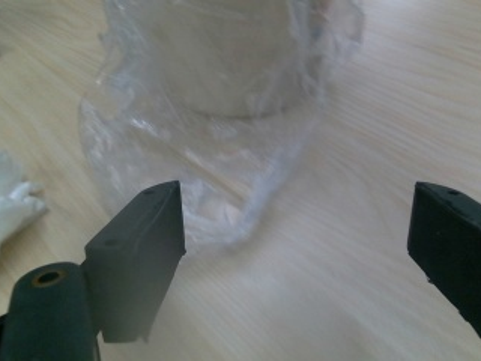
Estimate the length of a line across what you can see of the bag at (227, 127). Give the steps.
Physical size ≈ 17.1 cm
Edges: (81, 127), (311, 127)
Apparent size = 311 − 81 = 230 px
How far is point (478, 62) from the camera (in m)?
0.256
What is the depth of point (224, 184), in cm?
20.2
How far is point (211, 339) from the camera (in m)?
0.152
